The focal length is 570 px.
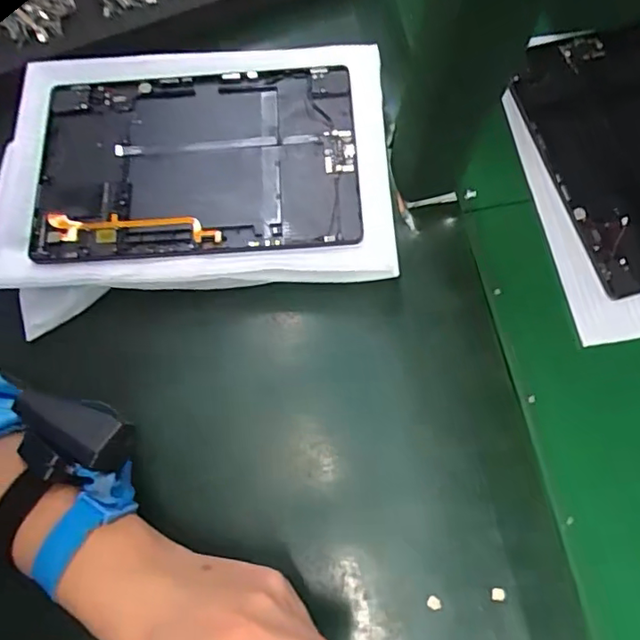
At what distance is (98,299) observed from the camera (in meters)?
0.432

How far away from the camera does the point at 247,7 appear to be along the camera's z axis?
504 mm

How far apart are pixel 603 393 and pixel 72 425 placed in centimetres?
35.7

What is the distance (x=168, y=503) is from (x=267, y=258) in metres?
0.180

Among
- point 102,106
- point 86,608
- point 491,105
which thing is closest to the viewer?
point 86,608

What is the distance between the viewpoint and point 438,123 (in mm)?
374

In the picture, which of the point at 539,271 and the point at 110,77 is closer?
the point at 539,271

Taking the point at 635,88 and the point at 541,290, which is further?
the point at 635,88

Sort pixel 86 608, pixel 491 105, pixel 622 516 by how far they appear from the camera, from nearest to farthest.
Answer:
pixel 86 608 < pixel 491 105 < pixel 622 516

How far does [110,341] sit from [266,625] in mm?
237

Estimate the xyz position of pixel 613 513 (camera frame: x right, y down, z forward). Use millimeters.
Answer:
(198, 130, 386)

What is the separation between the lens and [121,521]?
1.102 ft

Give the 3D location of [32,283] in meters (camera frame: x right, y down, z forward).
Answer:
(-0.209, -0.026, 0.416)

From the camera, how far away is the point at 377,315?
0.416m

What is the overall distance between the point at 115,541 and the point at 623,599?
0.322m

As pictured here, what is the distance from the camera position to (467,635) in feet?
1.183

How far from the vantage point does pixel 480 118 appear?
359 mm

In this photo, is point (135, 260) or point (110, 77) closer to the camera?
point (135, 260)

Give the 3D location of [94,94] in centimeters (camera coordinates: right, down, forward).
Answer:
(-18.6, -18.6, 47.2)

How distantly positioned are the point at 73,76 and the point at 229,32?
5.44 inches

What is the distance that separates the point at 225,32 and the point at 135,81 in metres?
0.089

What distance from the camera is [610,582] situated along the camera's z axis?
0.374m

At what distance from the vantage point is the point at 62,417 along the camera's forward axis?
34.0cm
